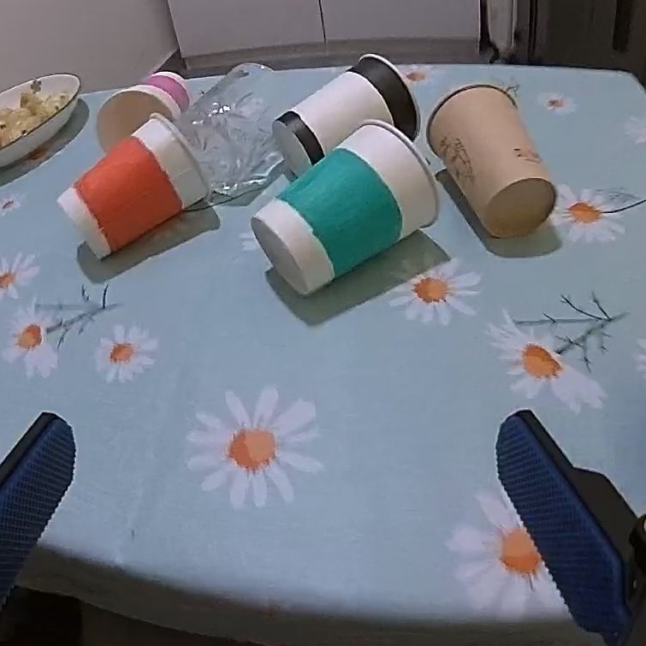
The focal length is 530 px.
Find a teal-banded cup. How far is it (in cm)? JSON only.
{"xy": [371, 191], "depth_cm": 27.5}
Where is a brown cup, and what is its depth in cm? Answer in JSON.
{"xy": [476, 129], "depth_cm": 30.2}
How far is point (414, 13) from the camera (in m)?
1.45
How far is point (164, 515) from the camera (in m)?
0.22
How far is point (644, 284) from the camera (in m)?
0.26
